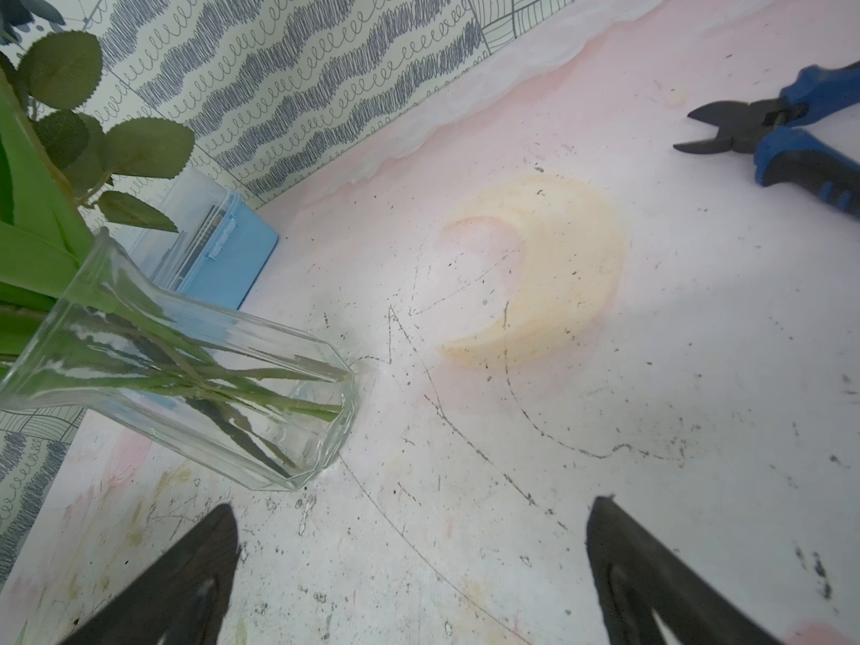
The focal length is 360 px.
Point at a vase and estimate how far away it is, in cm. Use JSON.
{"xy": [119, 343], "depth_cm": 17.7}
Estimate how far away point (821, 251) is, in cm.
16.2
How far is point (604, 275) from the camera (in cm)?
21.3
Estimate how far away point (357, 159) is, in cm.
46.2
